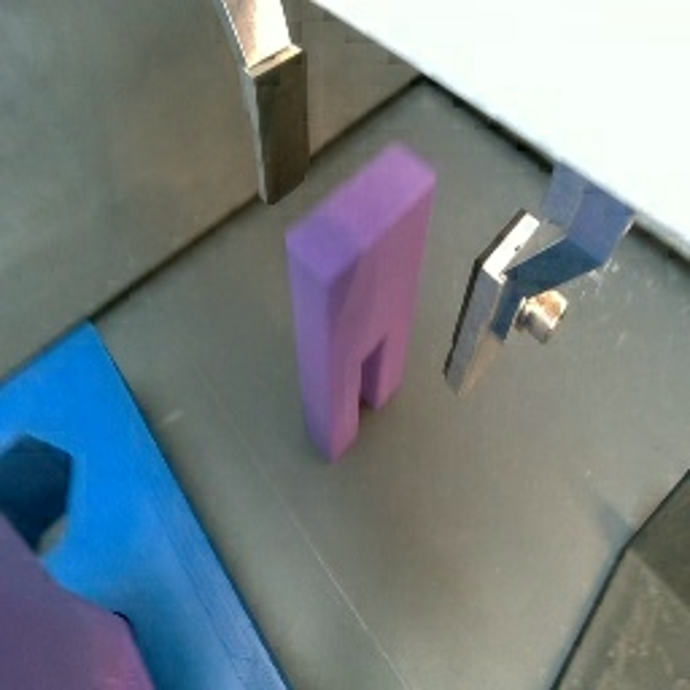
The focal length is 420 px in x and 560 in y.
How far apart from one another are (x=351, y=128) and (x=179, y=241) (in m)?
0.143

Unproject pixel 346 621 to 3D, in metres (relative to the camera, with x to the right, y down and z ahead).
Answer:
(0.004, 0.086, 0.176)

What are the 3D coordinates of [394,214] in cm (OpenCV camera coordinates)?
(1.9, -3.2, 13.6)

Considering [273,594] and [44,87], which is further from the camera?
[44,87]

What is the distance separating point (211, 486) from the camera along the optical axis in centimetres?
20.1

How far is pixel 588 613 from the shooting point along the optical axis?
0.177m

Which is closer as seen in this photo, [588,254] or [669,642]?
[588,254]

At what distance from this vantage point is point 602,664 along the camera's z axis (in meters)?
0.163

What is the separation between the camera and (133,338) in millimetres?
237

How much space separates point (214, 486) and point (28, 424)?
77 millimetres

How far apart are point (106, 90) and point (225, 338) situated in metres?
0.120

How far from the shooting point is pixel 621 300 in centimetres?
25.0

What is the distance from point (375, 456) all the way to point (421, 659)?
6.8 cm

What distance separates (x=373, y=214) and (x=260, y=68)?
0.048 metres

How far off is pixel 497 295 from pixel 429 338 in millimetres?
129

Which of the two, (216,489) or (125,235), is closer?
(216,489)

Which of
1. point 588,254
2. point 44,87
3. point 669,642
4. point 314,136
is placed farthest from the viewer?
point 314,136

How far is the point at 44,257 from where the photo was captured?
222 mm

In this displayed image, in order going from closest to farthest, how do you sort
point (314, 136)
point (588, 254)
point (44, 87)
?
point (588, 254)
point (44, 87)
point (314, 136)

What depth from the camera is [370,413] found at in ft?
0.714

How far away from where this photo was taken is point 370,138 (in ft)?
1.037

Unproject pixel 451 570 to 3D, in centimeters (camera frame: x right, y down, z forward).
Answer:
(5.0, 7.3, 18.4)

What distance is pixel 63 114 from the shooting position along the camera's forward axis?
22.0 centimetres
